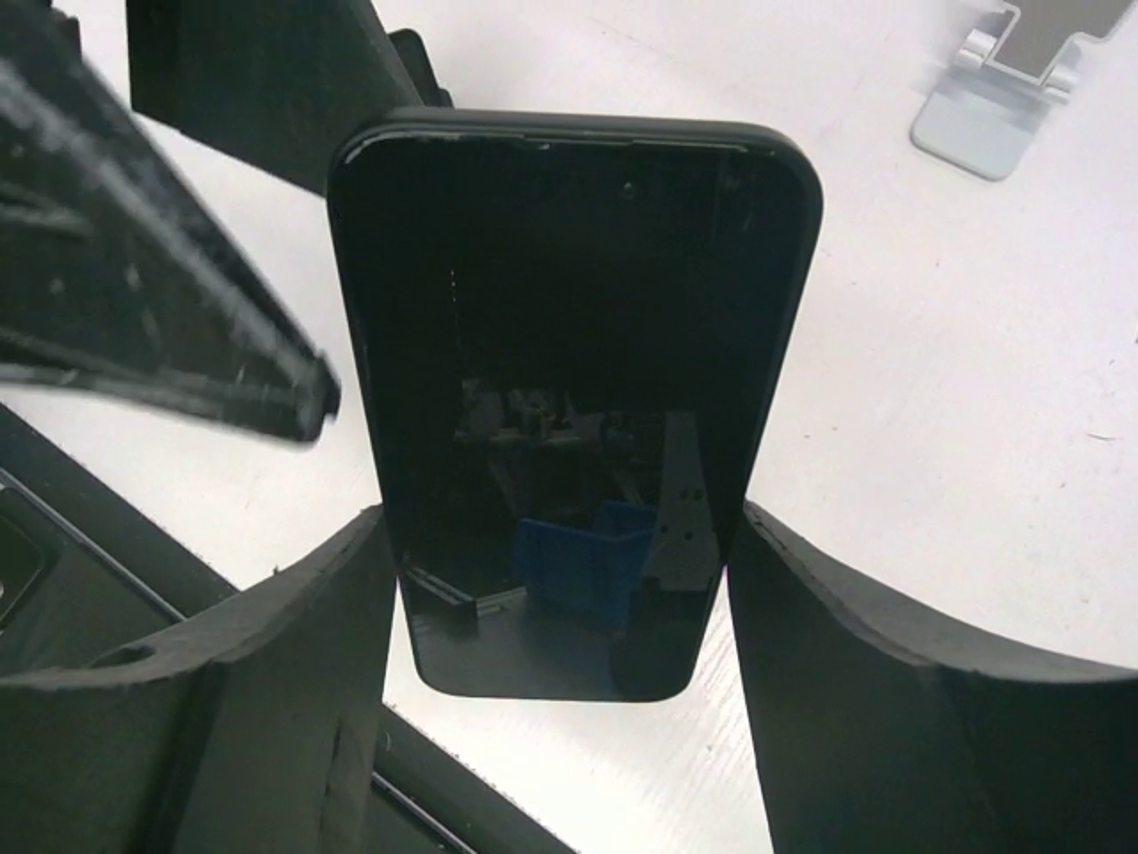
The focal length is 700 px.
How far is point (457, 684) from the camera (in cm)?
16.9
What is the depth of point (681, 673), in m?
0.166
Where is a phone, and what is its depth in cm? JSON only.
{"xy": [575, 285], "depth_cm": 10.4}
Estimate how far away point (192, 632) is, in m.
0.083
